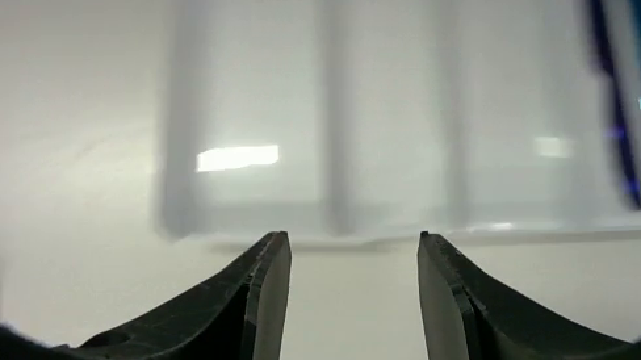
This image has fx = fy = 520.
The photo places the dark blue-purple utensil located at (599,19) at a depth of 364 mm.
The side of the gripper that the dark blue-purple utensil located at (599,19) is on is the right.
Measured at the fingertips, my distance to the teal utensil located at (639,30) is 318 mm.
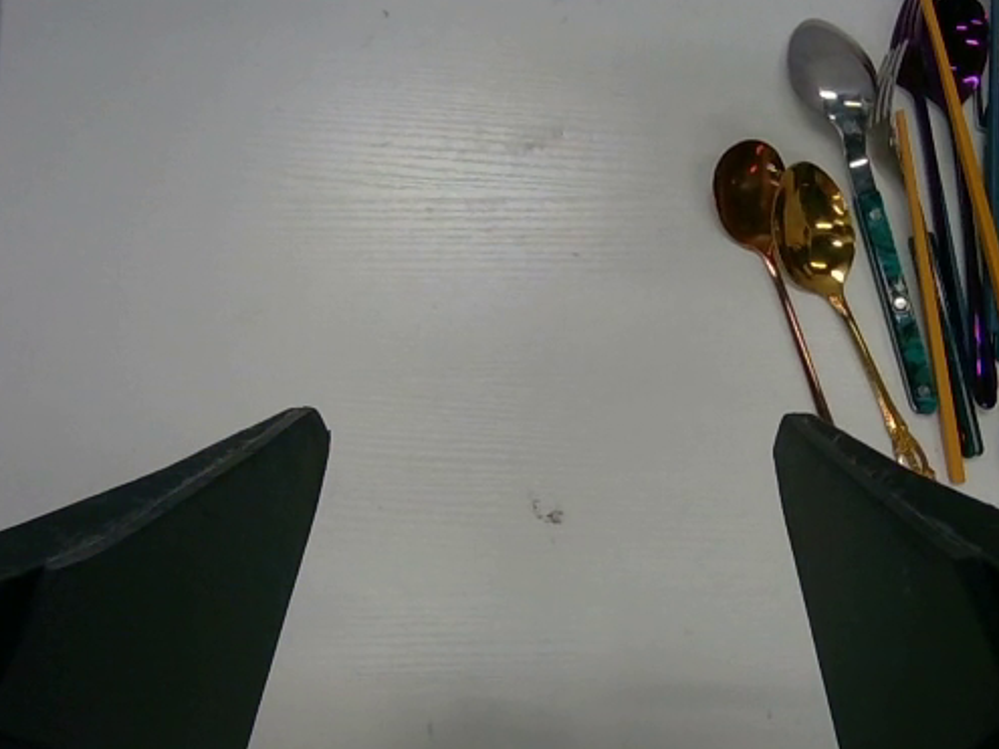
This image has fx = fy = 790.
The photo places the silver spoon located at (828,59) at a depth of 400 mm.
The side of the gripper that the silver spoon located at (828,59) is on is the right.
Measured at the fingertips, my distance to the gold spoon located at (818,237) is 256 mm.
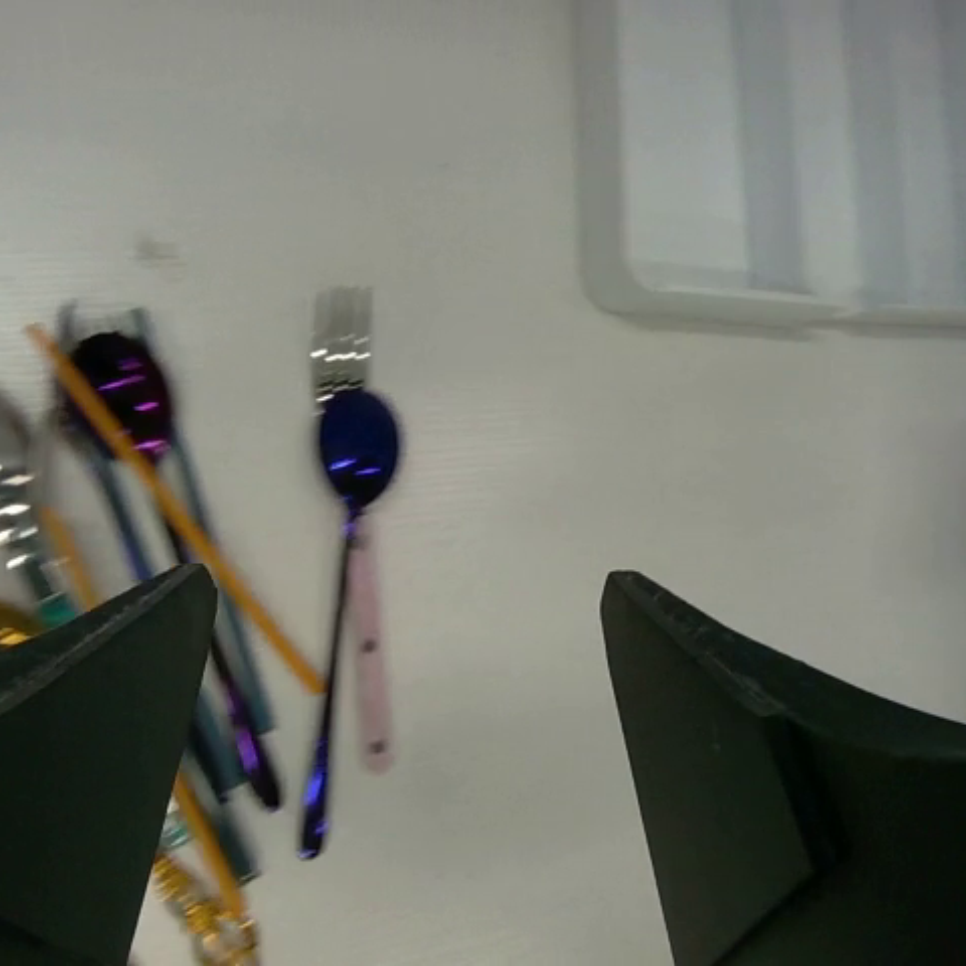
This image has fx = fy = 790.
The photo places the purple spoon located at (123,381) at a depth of 299 mm.
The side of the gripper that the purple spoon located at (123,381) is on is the left.
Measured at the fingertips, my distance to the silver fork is 224 mm.
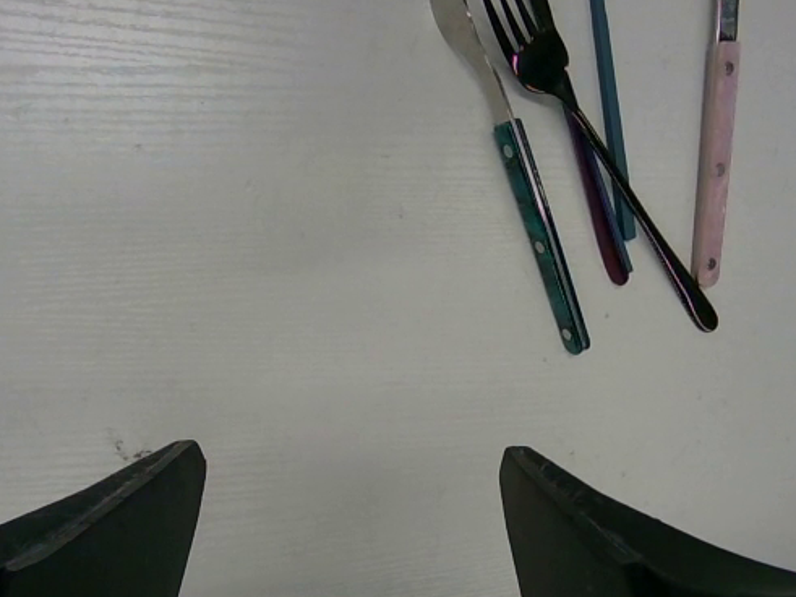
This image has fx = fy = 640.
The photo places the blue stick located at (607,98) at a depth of 290 mm.
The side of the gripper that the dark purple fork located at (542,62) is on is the right.
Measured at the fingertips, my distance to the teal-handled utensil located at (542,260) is 188 mm.
